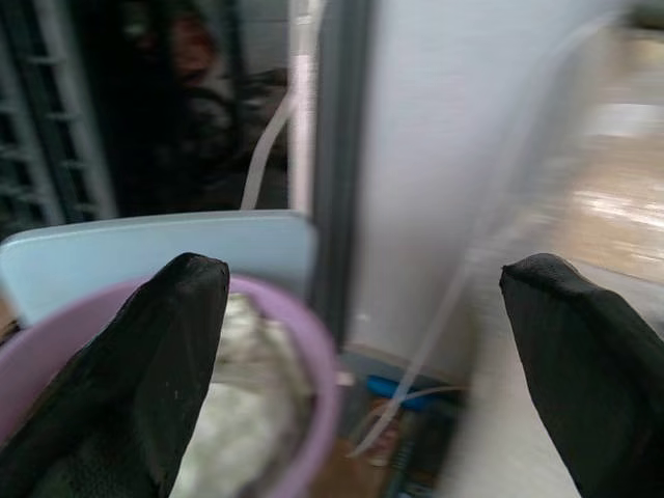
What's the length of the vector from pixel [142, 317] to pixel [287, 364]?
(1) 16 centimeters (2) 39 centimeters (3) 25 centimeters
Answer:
2
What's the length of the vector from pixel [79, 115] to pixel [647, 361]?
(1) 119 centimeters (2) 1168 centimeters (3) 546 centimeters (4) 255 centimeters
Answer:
1
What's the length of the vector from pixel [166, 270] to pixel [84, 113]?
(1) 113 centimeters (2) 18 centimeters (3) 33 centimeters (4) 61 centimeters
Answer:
1
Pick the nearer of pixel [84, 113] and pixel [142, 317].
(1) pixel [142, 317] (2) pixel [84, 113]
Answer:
1
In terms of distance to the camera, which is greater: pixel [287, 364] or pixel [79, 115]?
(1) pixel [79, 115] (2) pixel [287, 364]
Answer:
1
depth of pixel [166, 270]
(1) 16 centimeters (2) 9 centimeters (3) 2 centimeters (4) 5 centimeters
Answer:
2
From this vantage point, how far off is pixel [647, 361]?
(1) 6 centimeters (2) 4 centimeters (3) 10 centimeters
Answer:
1
